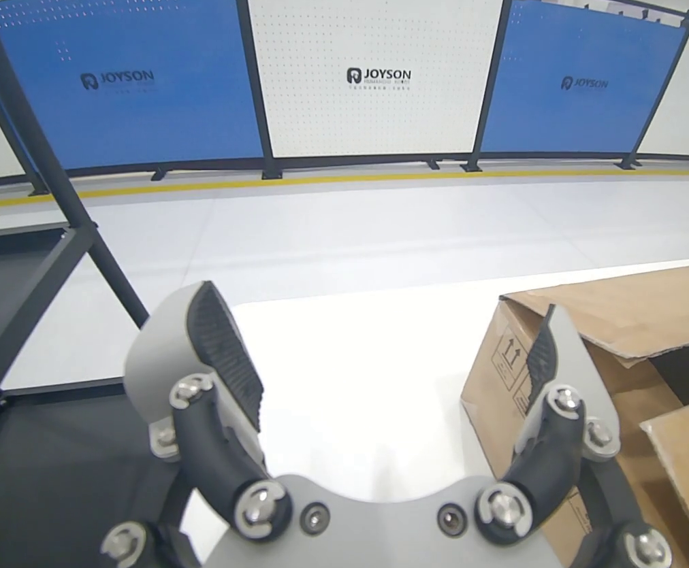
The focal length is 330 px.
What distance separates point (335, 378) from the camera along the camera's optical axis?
0.385 metres

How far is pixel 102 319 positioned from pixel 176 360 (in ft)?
5.087

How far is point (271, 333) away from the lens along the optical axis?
0.440 m

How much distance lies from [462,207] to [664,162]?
2343 millimetres

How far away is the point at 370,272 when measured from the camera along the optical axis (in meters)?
1.511

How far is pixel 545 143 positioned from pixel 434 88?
1023 mm

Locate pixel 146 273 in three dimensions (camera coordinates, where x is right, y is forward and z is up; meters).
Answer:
(-0.900, 1.560, 0.049)

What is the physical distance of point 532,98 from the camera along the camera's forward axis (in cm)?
211.1

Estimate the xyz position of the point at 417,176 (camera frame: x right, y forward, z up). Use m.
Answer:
(0.519, 2.294, 0.770)

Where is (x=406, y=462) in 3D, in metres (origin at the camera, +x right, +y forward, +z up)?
(0.060, 0.309, -0.177)

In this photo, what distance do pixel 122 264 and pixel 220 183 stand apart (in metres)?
0.901

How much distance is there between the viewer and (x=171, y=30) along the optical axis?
1.752 m

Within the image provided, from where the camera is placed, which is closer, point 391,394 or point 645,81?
point 391,394

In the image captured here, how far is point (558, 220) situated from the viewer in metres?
1.824

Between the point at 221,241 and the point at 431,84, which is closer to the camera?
the point at 221,241

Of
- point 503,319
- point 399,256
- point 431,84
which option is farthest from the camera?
point 431,84

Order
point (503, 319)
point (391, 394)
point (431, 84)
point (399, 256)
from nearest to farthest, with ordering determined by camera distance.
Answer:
point (503, 319)
point (391, 394)
point (399, 256)
point (431, 84)

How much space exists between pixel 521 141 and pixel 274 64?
1.785 meters

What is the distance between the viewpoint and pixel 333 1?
172.7cm

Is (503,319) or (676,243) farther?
(676,243)

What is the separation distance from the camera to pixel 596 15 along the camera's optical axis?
1.783m

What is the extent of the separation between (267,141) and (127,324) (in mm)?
1418

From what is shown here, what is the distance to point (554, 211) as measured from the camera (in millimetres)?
1911
